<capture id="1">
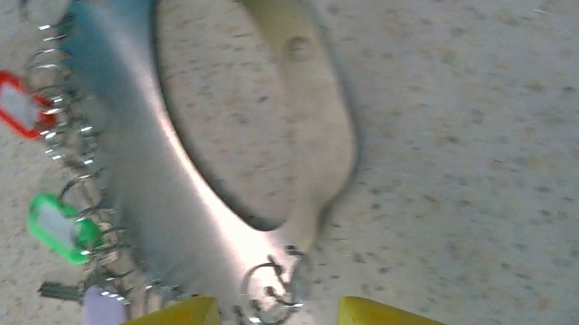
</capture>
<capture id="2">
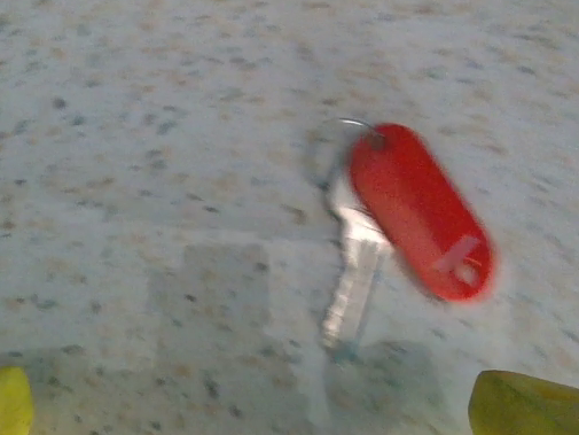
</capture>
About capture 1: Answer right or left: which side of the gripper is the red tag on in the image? left
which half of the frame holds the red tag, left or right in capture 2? right
